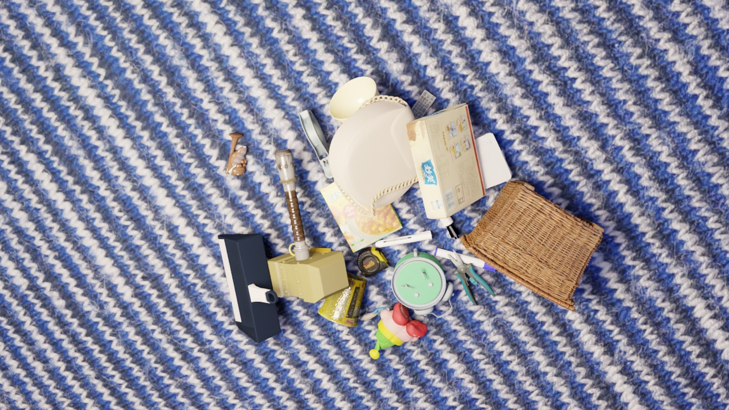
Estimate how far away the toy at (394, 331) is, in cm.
122.0
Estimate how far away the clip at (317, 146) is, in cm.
119.3
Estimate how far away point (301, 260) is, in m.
1.11
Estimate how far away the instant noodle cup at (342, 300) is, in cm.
122.1
